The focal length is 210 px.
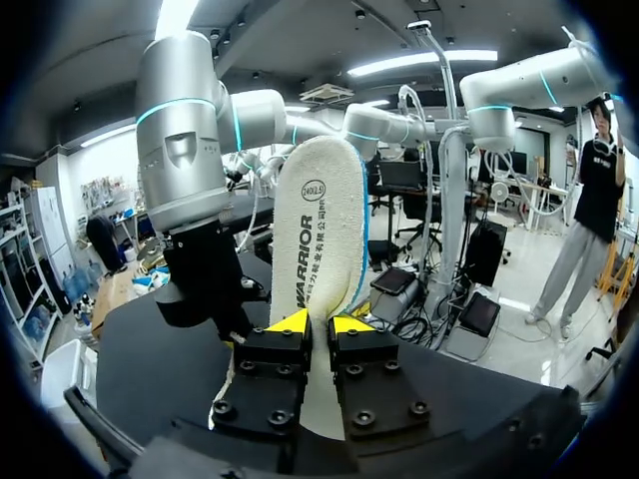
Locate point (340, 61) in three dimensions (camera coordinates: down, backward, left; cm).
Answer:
(-386.4, -351.3, -43.1)

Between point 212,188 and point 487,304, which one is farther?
point 487,304

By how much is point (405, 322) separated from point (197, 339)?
114.0cm

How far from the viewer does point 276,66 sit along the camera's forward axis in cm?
353.8

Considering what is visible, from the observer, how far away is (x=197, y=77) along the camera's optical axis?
14.1cm

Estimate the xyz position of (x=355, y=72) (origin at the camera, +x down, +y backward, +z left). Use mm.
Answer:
(-2809, -2821, -592)

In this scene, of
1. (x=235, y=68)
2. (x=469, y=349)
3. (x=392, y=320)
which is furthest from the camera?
(x=235, y=68)

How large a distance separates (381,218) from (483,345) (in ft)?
9.13

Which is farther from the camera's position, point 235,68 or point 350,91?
point 350,91

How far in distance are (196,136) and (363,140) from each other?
533 mm

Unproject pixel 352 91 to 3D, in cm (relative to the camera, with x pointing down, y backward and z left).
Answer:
(-360.3, -437.4, -78.5)

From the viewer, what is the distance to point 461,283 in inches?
42.63

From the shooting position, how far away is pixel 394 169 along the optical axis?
165.1 centimetres

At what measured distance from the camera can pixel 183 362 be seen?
322mm

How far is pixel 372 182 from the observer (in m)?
3.57

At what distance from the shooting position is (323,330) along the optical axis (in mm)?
105

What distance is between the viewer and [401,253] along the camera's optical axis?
7.263 feet

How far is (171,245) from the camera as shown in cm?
18.3

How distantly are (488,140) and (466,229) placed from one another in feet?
3.99

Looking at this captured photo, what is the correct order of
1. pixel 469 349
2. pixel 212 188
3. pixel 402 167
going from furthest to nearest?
1. pixel 402 167
2. pixel 469 349
3. pixel 212 188

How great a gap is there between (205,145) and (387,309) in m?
1.24

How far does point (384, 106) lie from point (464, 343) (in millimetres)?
6007

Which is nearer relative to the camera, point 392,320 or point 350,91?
point 392,320
